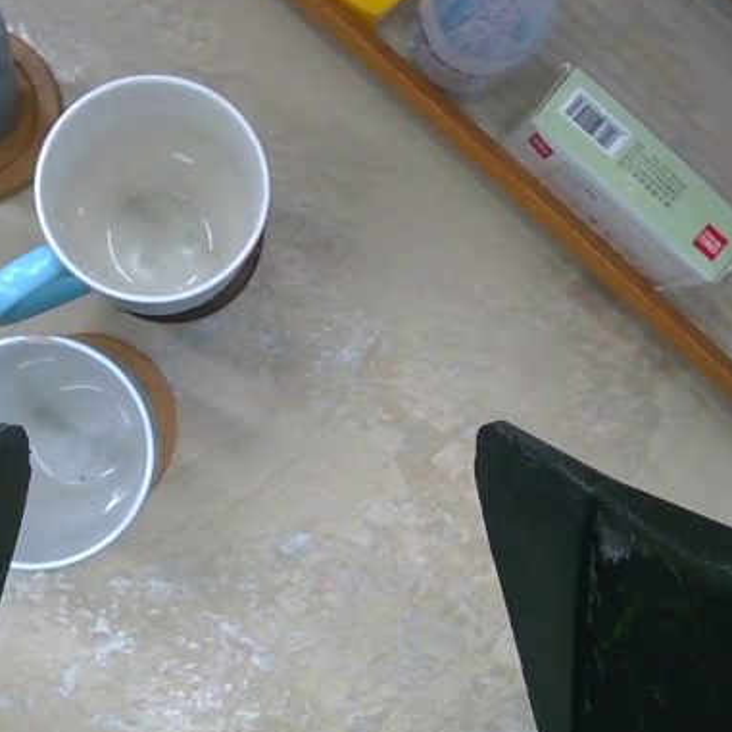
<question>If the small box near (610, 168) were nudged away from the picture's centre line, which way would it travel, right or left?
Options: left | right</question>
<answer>right</answer>
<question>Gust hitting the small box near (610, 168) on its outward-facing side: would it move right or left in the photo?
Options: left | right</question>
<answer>left</answer>
